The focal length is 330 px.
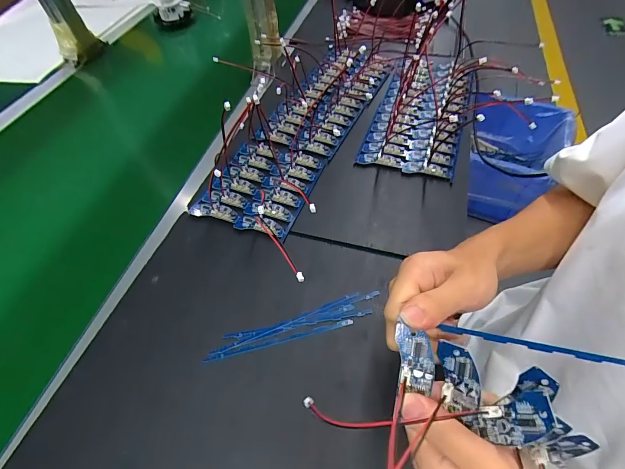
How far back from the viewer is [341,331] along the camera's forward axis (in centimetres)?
34.9

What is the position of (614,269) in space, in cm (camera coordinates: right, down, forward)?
(22.7, 2.6, 25.1)

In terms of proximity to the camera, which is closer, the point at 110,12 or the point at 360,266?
the point at 360,266

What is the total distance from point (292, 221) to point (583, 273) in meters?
0.30

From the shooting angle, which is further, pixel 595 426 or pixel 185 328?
pixel 185 328

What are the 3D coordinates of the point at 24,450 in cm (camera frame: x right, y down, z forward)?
(-25.4, 19.0, 29.5)

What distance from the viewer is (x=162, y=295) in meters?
0.38

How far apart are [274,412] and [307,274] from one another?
0.14 metres

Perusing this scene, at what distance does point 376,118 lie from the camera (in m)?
0.54

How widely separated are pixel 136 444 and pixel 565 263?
1.372 ft

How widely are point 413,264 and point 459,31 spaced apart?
535mm

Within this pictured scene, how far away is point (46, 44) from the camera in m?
0.90

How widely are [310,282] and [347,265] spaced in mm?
48

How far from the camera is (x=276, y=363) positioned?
1.090ft

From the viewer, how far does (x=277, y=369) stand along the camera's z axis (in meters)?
0.33

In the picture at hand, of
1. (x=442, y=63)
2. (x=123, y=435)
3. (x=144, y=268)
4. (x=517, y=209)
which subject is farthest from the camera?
(x=517, y=209)

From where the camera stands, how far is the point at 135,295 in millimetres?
384

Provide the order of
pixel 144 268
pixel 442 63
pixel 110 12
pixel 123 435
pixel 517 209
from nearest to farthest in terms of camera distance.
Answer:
pixel 123 435 < pixel 144 268 < pixel 442 63 < pixel 110 12 < pixel 517 209

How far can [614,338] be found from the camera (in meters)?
0.25

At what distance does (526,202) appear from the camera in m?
1.23

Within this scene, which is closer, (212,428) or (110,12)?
(212,428)

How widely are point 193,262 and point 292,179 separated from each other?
0.18 meters

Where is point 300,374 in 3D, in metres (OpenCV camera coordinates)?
(-0.012, 0.136, 0.324)
